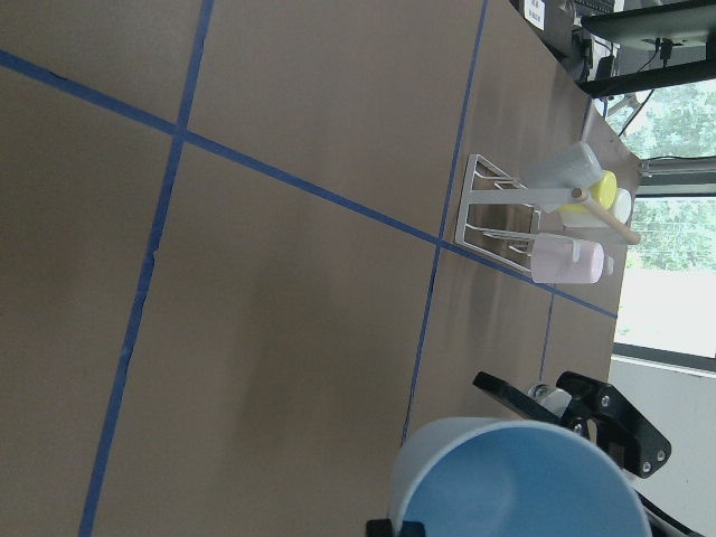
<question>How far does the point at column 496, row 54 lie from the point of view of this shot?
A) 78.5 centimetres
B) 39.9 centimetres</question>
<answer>A</answer>
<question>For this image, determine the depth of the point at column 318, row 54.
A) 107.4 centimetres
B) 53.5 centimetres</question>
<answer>B</answer>
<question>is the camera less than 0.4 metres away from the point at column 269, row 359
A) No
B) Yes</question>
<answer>A</answer>
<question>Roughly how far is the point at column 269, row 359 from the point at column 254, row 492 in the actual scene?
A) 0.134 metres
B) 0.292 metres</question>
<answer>A</answer>
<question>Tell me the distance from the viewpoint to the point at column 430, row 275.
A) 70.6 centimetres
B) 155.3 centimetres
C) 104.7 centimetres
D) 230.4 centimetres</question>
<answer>A</answer>
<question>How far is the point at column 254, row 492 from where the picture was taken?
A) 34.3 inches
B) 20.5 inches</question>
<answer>B</answer>
